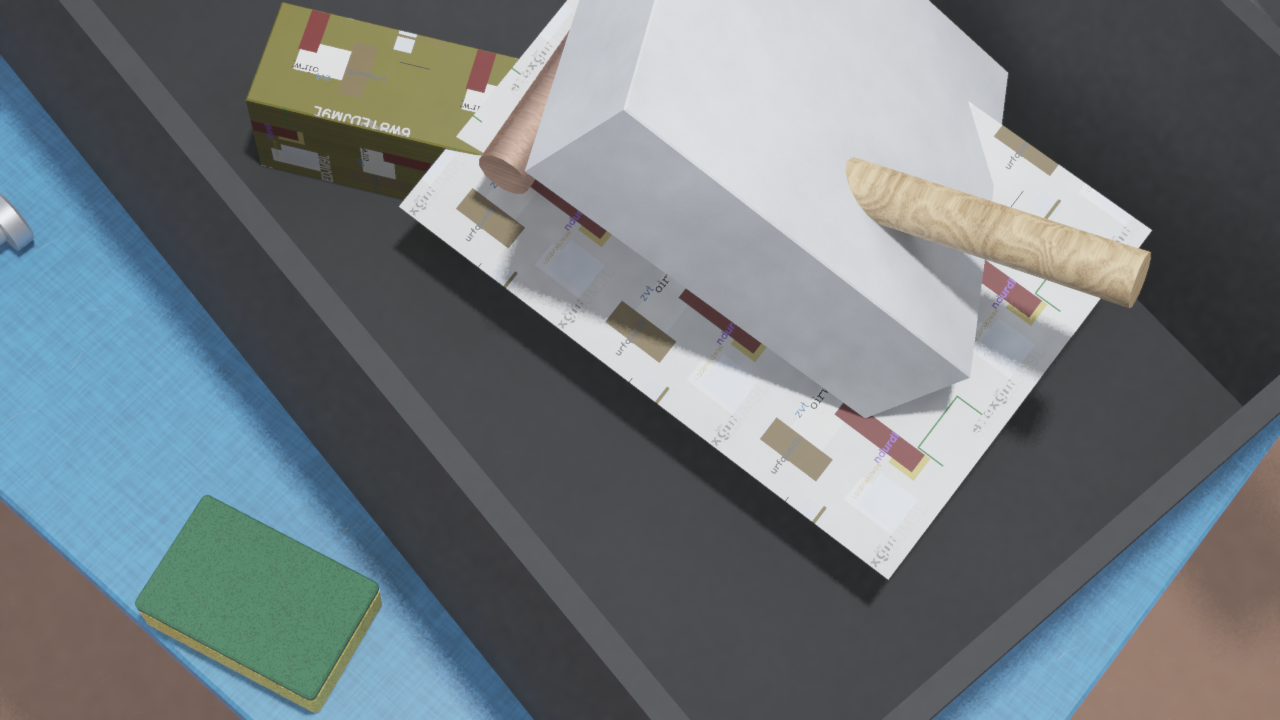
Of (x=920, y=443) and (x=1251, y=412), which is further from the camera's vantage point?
(x=920, y=443)

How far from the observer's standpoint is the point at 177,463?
879 millimetres

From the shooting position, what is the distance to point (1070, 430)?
0.920 meters

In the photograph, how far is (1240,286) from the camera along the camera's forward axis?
0.874m

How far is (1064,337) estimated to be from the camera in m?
0.846

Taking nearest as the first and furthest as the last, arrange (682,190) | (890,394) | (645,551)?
(682,190) → (890,394) → (645,551)

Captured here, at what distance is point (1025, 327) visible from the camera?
848 mm

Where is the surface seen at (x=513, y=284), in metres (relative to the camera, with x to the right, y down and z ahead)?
(-0.061, -0.037, 0.866)

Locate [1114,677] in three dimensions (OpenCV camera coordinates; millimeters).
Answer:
(452, 303, 1703)

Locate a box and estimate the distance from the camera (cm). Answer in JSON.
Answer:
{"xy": [762, 177], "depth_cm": 74.5}

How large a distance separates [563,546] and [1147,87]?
1.163ft

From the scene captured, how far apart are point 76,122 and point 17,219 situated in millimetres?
58

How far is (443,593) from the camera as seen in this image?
2.741ft

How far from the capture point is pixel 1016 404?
0.842 m

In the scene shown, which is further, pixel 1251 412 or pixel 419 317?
pixel 419 317

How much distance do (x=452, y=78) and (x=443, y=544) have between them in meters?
0.260

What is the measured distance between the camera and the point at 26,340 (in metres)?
0.897

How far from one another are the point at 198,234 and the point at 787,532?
0.318 metres
